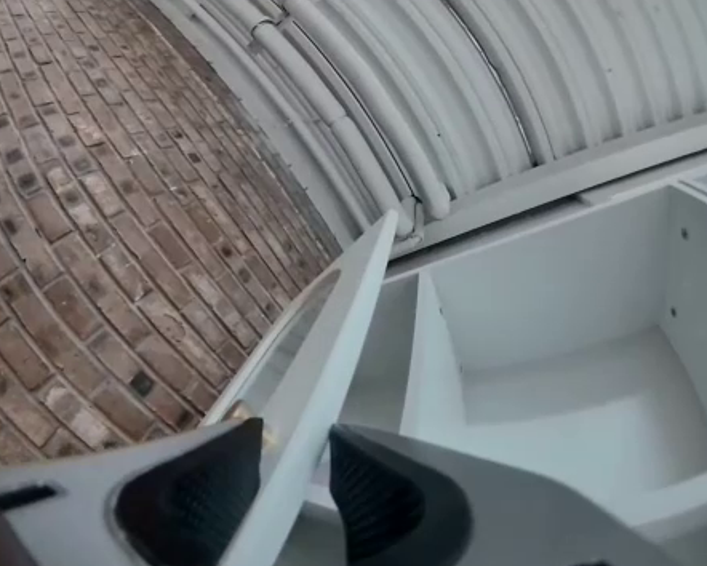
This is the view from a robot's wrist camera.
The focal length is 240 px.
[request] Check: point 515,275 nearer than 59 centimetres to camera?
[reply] yes
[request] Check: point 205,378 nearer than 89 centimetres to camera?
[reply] yes
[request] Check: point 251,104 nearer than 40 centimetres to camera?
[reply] no
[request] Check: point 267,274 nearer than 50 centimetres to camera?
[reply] no
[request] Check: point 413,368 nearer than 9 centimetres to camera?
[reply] no
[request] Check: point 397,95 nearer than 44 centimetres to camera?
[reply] no
